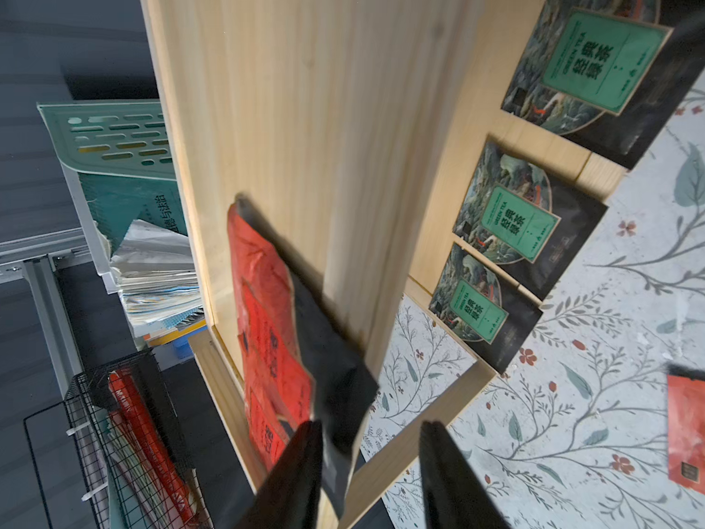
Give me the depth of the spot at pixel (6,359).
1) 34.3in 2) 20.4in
2) 20.4in
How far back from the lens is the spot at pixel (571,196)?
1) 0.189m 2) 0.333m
1) 0.189m
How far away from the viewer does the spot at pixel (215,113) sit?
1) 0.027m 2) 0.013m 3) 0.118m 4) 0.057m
3) 0.118m
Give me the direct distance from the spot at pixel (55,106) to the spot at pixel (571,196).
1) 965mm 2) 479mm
2) 479mm
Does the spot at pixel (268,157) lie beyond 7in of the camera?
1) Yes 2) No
2) No
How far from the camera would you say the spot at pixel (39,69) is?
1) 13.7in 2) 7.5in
1) 13.7in
